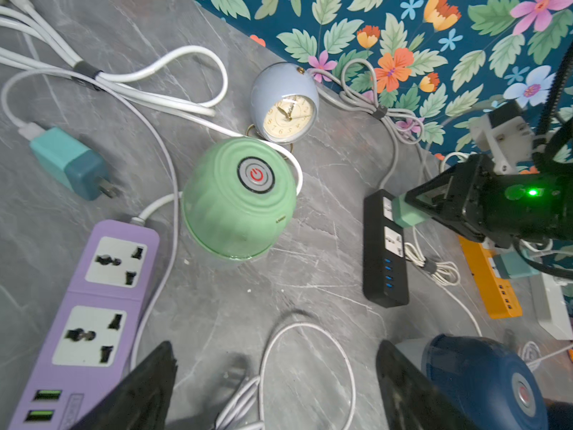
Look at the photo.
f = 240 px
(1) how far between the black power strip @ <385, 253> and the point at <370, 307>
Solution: Approximately 0.069 m
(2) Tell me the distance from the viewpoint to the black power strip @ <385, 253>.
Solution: Approximately 0.321 m
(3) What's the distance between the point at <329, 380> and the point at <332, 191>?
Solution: Approximately 0.231 m
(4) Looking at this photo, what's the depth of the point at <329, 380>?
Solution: Approximately 0.254 m
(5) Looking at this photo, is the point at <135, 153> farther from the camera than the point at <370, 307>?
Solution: Nope
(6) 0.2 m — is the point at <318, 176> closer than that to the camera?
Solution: Nope
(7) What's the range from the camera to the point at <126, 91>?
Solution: Approximately 0.260 m
